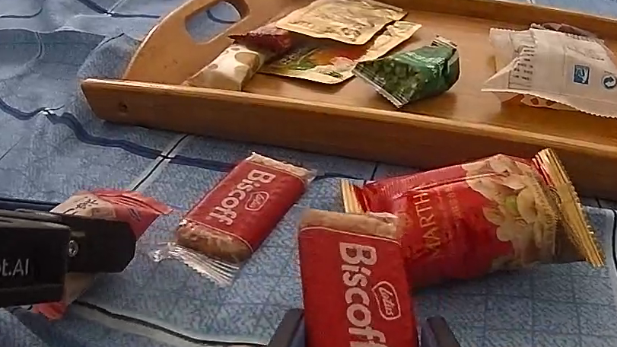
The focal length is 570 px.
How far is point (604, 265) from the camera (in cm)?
21.7
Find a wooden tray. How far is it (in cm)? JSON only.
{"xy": [430, 128], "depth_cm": 26.1}
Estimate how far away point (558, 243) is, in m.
0.199
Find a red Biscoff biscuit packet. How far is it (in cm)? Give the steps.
Position in the image: (363, 344)
Opposite edges: (304, 311), (410, 302)
Span in the image = √((410 - 304)² + (311 - 302)²) = 106 px
Actual span ≈ 2.6 cm
Depth = focal length · actual span / span in the image = 570 · 2.6 / 106 = 14.0 cm
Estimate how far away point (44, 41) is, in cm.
40.0
